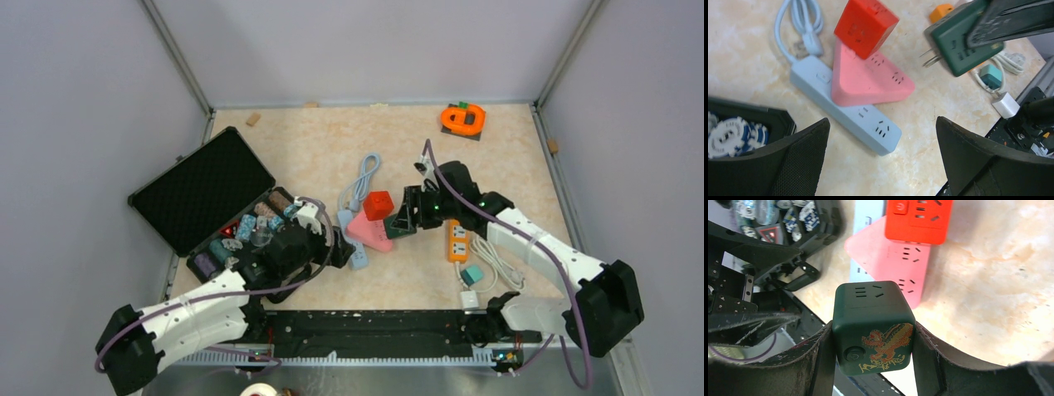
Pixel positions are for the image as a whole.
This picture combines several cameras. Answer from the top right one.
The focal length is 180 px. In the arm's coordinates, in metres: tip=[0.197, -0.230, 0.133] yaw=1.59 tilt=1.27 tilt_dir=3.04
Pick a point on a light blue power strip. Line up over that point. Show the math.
Light blue power strip: at (863, 123)
Where the gripper would land: (853, 140)
Gap right in the picture ≈ 0.004 m
Gap up in the picture ≈ 0.018 m
Picture right, in the arm's axes = (cos(yaw), sin(yaw)) = (cos(1.59), sin(1.59)) = (-0.019, 1.000)
Picture up, in the arm's axes = (-sin(yaw), cos(yaw)) = (-1.000, -0.019)
Move = gap right × picture right + gap up × picture up = 0.004 × (-0.019, 1.000) + 0.018 × (-1.000, -0.019) = (-0.018, 0.004) m
New position = tip + move = (0.197, -0.230) + (-0.018, 0.004) = (0.179, -0.226) m
Distance to move = √((-0.018)² + 0.004²) = 0.018 m
Lined up before the move (within 0.02 m)? 0.018 < 0.02, so yes
